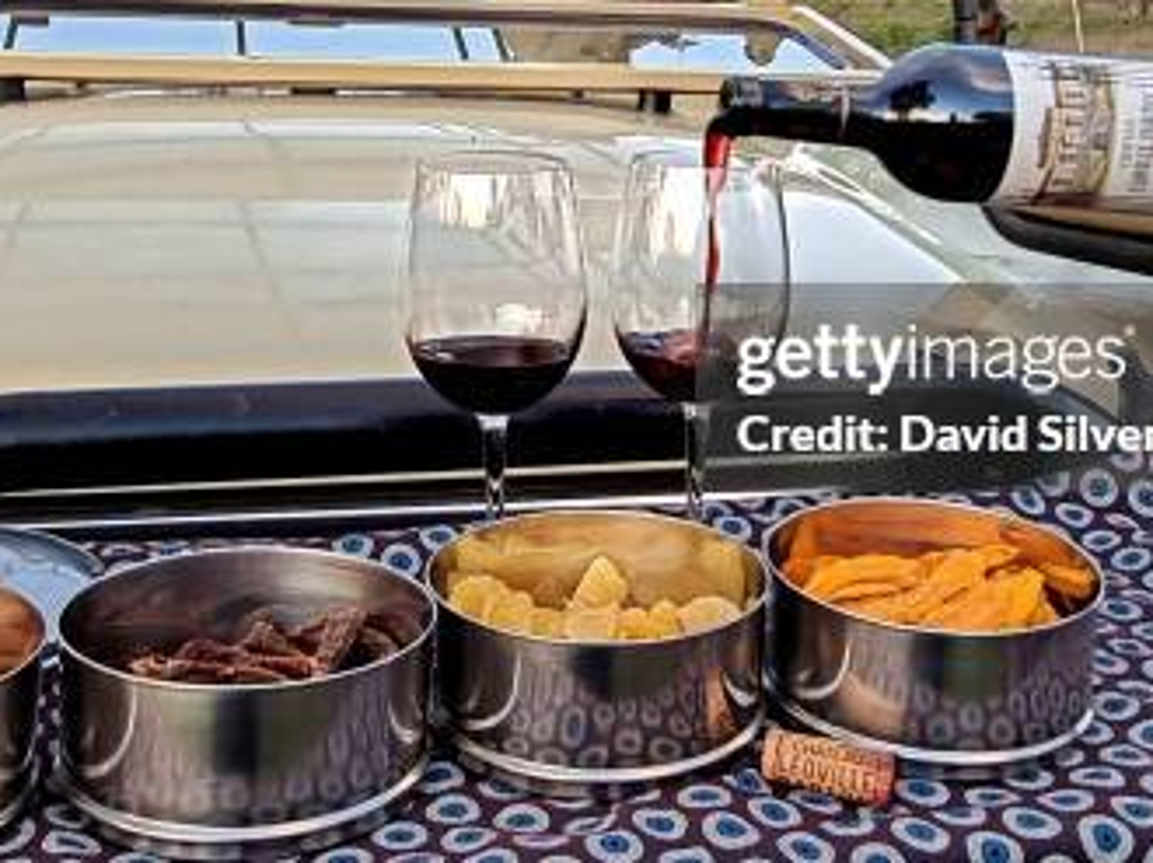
> The wine glass near (494,288) width? Write numbers in words.
Eight centimetres.
> Hey, how wide's the metal tin near (920,658)? Write numbers in words.
Fourteen centimetres.
> Any idea how wide the second wine glass near (697,281) is? Write numbers in words.
Nine centimetres.
> Depth of the wine glass near (494,288) from the viewer? Write numbers in words.
One hundred twenty-one centimetres.
